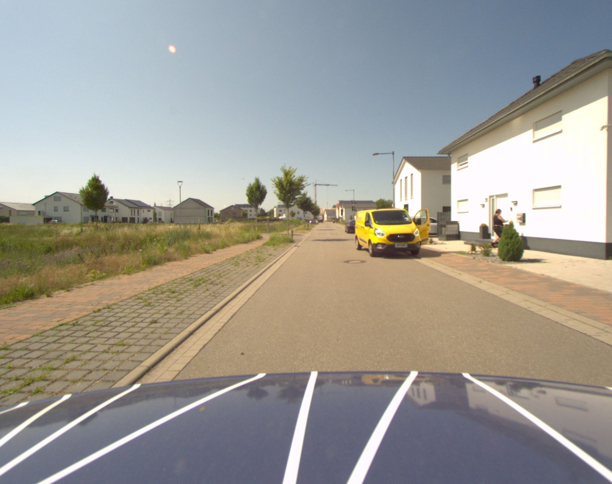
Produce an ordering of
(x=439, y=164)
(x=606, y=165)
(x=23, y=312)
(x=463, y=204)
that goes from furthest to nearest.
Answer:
1. (x=439, y=164)
2. (x=463, y=204)
3. (x=606, y=165)
4. (x=23, y=312)

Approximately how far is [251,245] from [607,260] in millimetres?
16225

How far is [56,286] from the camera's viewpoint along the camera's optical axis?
6529 millimetres

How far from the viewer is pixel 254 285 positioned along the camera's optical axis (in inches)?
314

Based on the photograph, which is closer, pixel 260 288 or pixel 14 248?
pixel 260 288

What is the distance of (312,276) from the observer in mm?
8984

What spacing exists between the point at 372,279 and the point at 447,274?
7.52ft

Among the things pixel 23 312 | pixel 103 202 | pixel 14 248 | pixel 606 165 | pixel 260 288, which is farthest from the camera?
pixel 103 202

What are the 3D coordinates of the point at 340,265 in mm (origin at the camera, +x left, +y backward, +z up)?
(-1306, -10966, -845)

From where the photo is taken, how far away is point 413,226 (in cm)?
1171

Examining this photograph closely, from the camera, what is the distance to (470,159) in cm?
1633

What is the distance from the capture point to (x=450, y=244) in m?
16.4

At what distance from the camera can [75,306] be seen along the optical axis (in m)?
5.84

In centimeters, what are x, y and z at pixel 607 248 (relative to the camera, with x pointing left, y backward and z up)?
(-896, -850, -20)

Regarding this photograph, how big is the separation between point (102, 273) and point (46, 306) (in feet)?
9.42

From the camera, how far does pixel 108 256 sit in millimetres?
11868

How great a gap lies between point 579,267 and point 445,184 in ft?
56.6

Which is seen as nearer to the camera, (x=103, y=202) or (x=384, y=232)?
(x=384, y=232)

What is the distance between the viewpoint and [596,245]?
28.7 ft

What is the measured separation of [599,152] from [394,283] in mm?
7646

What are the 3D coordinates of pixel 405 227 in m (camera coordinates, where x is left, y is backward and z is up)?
(-3.93, -11.50, 0.58)

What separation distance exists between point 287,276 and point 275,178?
15.2 metres

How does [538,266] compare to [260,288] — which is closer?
[260,288]
